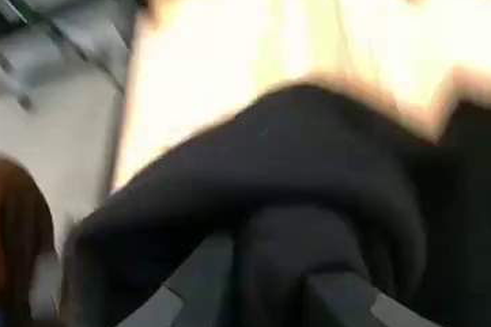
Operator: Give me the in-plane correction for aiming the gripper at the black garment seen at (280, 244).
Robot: Right: 0.3 centimeters / up: 1.0 centimeters
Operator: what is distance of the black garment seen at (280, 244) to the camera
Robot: 9.2 centimeters
